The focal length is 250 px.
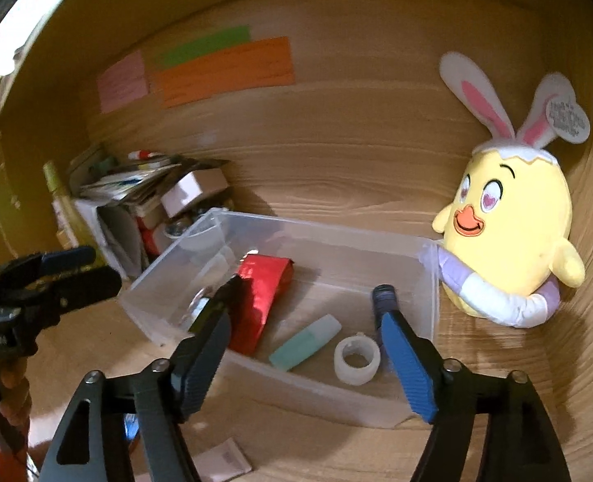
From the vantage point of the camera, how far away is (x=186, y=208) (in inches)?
12.97

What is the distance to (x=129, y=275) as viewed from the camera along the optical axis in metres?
0.323

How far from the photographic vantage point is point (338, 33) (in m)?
0.211

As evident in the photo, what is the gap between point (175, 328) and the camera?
16.7cm

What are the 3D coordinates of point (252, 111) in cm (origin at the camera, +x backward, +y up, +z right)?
(-29.8, 16.9, -5.8)

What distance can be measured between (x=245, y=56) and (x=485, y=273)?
1.144ft

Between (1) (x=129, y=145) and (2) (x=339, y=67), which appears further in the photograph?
(1) (x=129, y=145)

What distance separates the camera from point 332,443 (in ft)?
0.491

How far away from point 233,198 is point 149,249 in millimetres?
156

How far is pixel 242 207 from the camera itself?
1.286ft

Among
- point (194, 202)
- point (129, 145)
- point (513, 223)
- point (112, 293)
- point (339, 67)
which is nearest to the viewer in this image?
point (112, 293)

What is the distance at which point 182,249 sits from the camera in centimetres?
26.1

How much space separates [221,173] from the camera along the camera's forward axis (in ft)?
1.181

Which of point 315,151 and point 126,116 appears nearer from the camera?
point 315,151

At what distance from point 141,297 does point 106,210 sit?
153 mm

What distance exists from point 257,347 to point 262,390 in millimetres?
50

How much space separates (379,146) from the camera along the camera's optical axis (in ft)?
0.923

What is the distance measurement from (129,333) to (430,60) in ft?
1.563

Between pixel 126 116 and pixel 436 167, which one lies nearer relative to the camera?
pixel 436 167

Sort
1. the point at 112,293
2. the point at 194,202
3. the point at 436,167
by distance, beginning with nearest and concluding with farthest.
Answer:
the point at 112,293
the point at 436,167
the point at 194,202

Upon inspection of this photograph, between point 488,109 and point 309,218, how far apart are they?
0.282 meters

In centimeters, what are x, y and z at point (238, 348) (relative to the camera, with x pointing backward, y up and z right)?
(-22.2, -10.2, -5.6)

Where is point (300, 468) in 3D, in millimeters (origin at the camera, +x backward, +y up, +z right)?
(-134, -171, 2)
